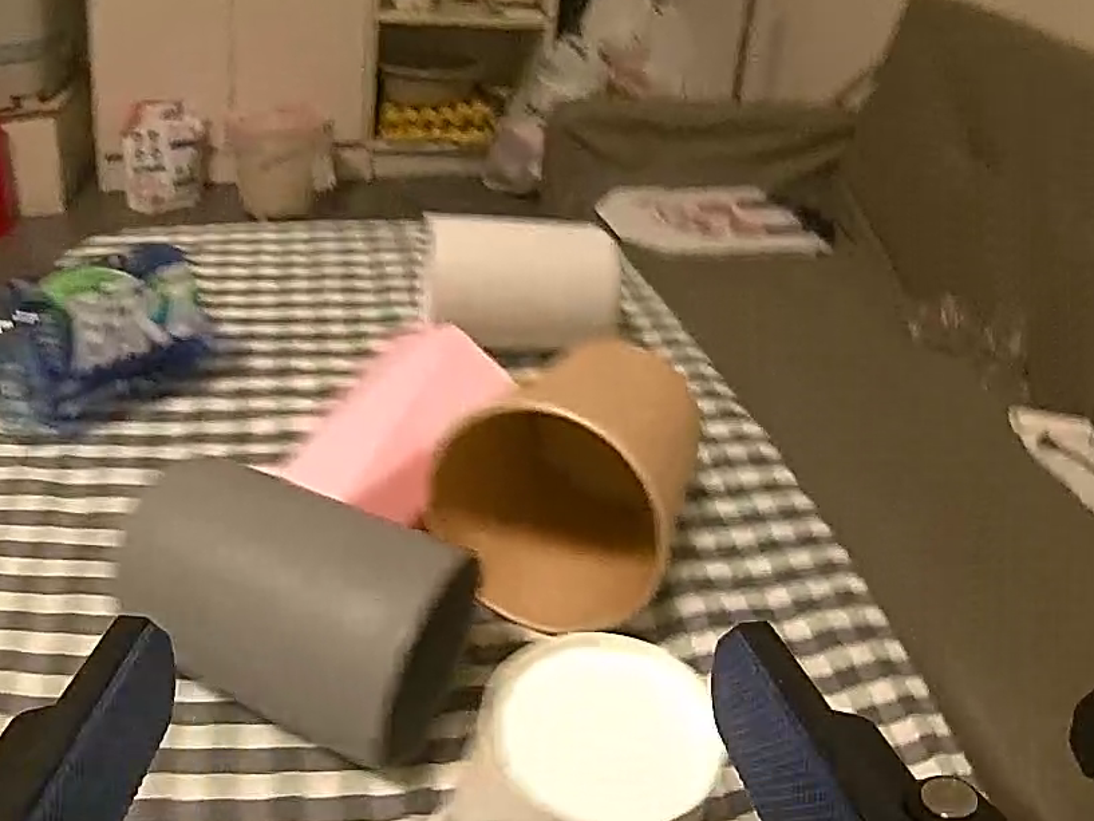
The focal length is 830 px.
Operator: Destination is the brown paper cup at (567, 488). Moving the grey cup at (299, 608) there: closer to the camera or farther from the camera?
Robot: farther
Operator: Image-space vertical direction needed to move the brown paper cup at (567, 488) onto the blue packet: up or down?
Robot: up
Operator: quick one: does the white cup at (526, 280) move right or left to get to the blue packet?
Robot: left
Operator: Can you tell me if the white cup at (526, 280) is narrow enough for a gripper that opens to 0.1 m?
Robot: Yep.
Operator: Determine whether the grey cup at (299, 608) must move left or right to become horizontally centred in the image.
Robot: right
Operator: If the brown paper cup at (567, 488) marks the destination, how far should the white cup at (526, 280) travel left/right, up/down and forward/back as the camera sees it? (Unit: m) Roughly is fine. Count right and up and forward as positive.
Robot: [0.01, -0.10, -0.06]
